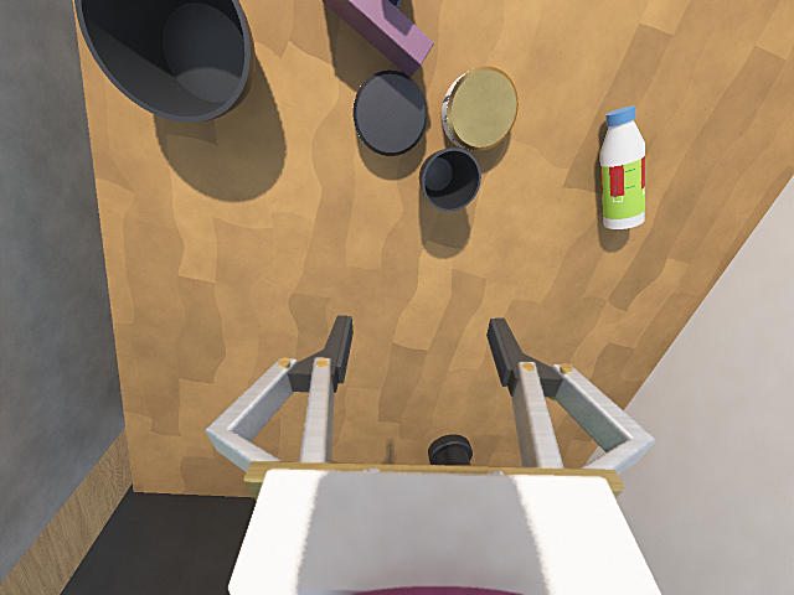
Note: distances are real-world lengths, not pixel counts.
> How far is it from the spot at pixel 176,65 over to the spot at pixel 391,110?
approx. 23cm
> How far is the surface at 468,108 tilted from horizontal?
approx. 0°
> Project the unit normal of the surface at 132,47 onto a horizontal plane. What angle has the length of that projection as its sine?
approx. 76°
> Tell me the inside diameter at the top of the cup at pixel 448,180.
approx. 6cm
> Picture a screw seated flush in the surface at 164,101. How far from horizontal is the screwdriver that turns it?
approx. 11°
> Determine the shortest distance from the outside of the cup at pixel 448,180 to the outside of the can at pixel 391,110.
approx. 2cm
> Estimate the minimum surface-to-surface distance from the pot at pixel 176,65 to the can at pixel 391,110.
approx. 10cm
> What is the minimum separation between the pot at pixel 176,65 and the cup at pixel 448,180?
approx. 19cm
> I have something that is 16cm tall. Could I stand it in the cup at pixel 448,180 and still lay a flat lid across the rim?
no
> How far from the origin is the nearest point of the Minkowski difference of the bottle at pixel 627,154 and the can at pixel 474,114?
approx. 12cm
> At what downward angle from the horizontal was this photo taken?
approx. 63°
